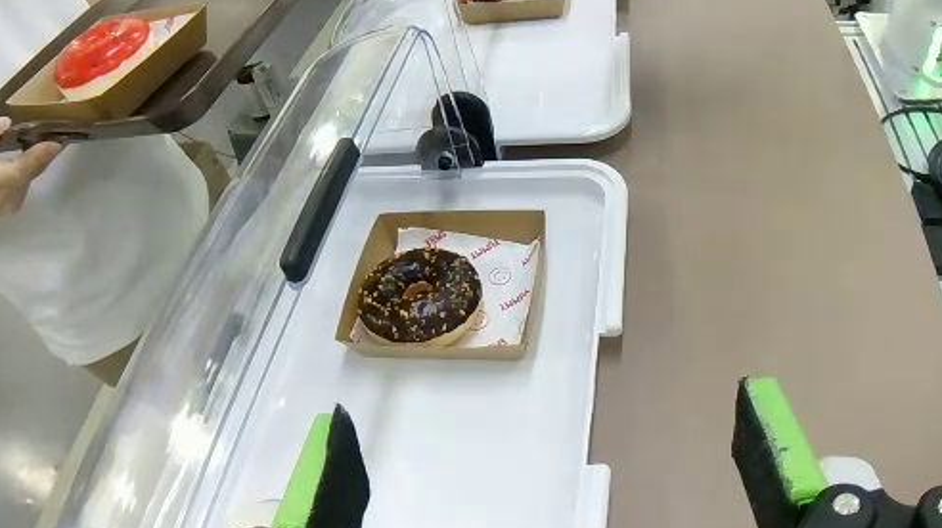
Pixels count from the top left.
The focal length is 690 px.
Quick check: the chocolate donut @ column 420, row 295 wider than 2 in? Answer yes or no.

Yes.

